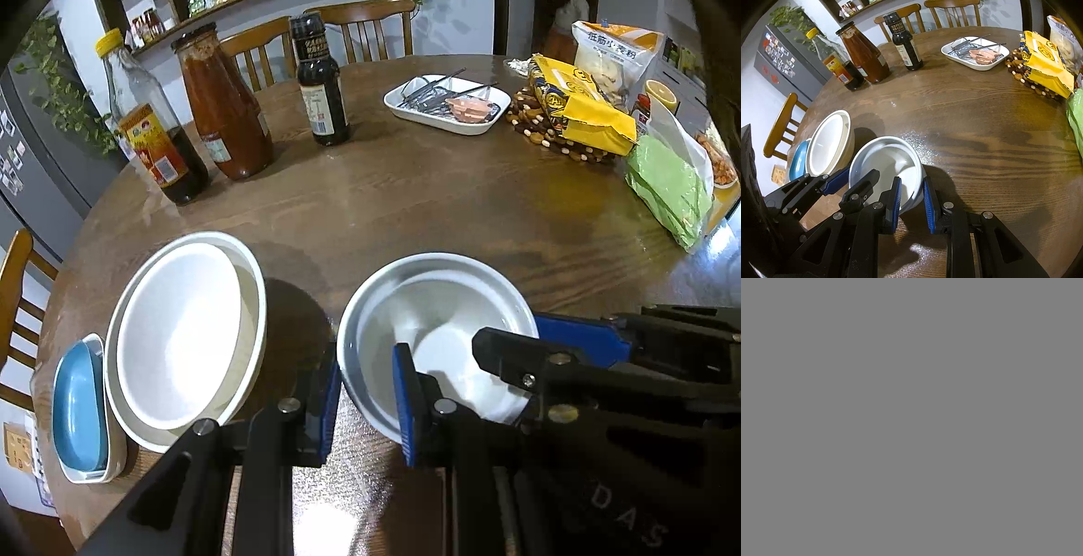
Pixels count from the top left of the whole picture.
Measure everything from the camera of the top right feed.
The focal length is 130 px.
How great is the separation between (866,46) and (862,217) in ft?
1.079

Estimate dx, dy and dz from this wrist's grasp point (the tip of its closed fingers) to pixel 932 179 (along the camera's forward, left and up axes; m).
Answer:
(0.039, -0.027, -0.008)

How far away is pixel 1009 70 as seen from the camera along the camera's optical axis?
18.7 cm

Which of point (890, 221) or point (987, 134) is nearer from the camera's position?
point (890, 221)

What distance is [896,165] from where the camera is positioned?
0.525ft

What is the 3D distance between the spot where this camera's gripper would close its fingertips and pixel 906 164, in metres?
0.034

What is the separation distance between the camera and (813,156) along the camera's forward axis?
0.218m

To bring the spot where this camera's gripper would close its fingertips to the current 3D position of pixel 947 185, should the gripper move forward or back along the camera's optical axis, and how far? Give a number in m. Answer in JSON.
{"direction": "forward", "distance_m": 0.029}

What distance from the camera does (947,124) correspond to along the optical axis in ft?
0.636

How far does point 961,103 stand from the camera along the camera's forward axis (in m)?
0.201

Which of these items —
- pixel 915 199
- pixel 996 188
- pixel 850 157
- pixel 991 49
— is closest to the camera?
pixel 915 199

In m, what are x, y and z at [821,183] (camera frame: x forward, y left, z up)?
(0.113, 0.094, -0.039)

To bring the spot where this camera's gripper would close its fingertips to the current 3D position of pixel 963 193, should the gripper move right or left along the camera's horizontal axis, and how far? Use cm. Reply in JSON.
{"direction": "right", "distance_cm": 6.4}

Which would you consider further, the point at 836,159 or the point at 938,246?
the point at 836,159

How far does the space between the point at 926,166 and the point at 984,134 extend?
0.095m

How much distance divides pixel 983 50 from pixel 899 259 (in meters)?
0.432

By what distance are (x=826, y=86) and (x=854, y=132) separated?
495 millimetres

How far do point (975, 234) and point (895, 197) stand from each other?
6.1cm

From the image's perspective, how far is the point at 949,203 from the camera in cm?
8.1

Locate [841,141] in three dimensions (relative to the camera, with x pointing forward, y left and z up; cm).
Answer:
(17.6, 10.2, 0.7)

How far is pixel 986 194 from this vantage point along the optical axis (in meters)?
0.134

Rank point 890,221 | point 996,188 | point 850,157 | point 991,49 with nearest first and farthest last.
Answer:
point 890,221 < point 996,188 < point 850,157 < point 991,49

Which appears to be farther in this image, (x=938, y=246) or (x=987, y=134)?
(x=987, y=134)

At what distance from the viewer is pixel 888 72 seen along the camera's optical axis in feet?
1.028

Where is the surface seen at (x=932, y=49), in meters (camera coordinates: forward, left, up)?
(0.311, -0.066, 0.288)

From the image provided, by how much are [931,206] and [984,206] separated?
9.7cm

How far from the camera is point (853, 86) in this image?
0.340 m
